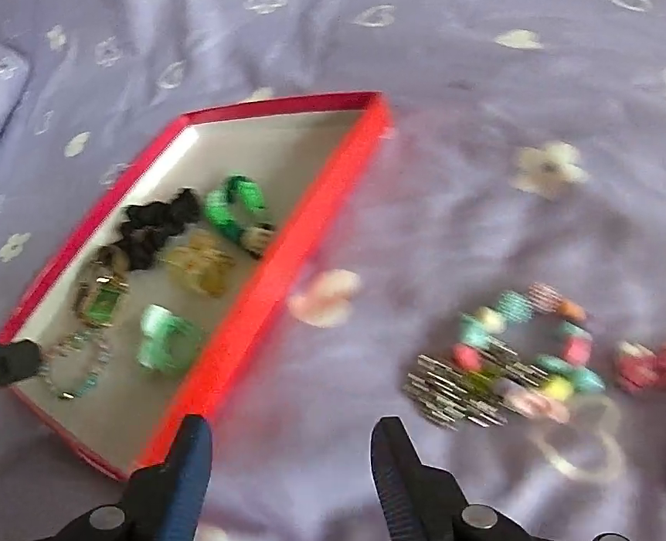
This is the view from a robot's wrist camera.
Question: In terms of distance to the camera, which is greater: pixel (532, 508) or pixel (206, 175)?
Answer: Pixel (206, 175).

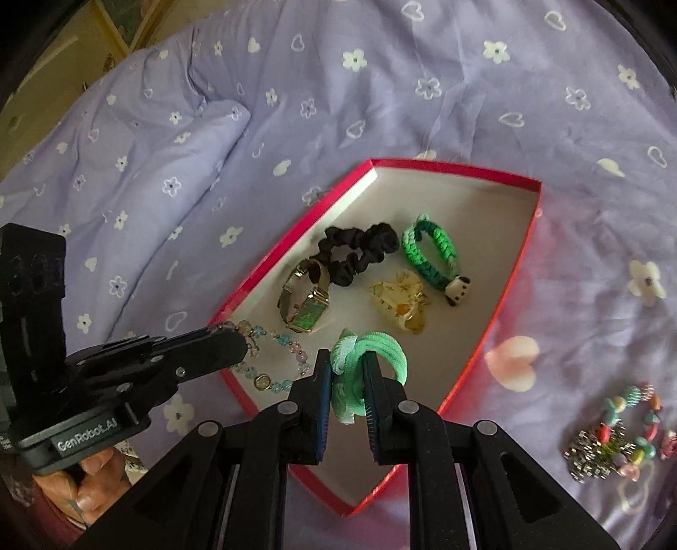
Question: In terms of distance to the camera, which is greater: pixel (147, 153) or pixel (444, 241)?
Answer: Pixel (147, 153).

